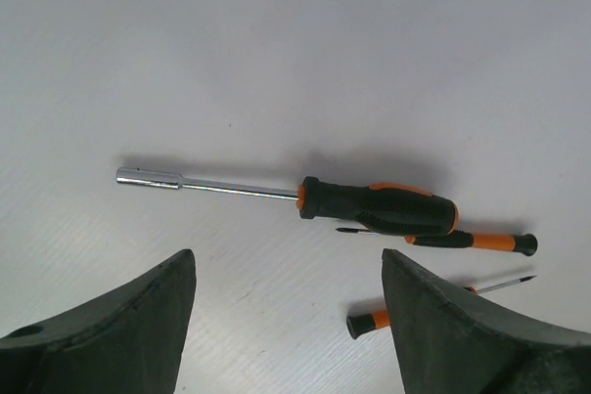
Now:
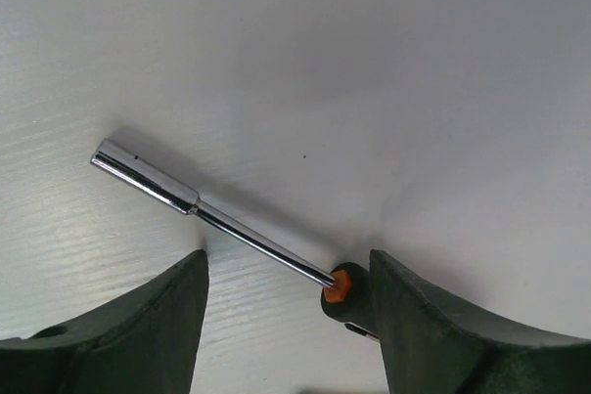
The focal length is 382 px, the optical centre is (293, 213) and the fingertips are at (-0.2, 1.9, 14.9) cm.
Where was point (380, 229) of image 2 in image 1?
[312, 145]
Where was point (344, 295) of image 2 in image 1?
[304, 197]
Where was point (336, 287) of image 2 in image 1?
[300, 197]
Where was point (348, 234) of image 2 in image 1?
[290, 160]
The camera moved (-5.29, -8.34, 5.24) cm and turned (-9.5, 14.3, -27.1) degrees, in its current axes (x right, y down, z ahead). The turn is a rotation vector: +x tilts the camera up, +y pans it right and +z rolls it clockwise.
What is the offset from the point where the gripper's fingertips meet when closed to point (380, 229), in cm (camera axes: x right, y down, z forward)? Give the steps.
In image 1: (312, 145)
Lens distortion: small
Without the rotation = (312, 145) rotated by (9.5, -14.3, 27.1) degrees = (264, 73)
Shift in y = 73 − 229 = -156 px
Pixels from centre = 73 − 213 = -140 px
Depth = (focal length × move down − pixels from centre × move ahead) ÷ shift = (382 × (-8.34) − (-140) × 5.24) ÷ (-156) = (-3185.88 − (-733.6)) ÷ (-156) = -2452.28 ÷ (-156) = 15.7 cm
Right of the camera = (x − centre x) × depth ÷ focal length = (380 − 293) × 15.7 ÷ 382 = 3.6 cm
Down from the camera = (y − centre y) × depth ÷ focal length = (229 − 213) × 15.7 ÷ 382 = 0.7 cm
Offset = (right, down, depth) − fingertips = (3.6, 0.7, 15.7) − (-0.2, 1.9, 14.9) = (3.8, -1.2, 0.8) cm
Between the fingers? maybe
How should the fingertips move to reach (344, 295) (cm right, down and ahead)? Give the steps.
In image 1: (304, 197)
Lens distortion: small
Without the rotation = (304, 197) rotated by (9.5, -14.3, 27.1) degrees = (232, 118)
Shift in y = 118 − 295 = -177 px
Pixels from centre = 118 − 213 = -95 px
Depth = (focal length × move down − pixels from centre × move ahead) ÷ shift = (382 × (-8.34) − (-95) × 5.24) ÷ (-177) = (-3185.88 − (-497.8)) ÷ (-177) = -2688.08 ÷ (-177) = 15.2 cm
Right of the camera = (x − centre x) × depth ÷ focal length = (344 − 293) × 15.2 ÷ 382 = 2.0 cm
Down from the camera = (y − centre y) × depth ÷ focal length = (295 − 213) × 15.2 ÷ 382 = 3.3 cm
Offset = (right, down, depth) − fingertips = (2.0, 3.3, 15.2) − (-0.2, 1.9, 14.9) = (2.2, 1.4, 0.3) cm
Between the fingers? maybe
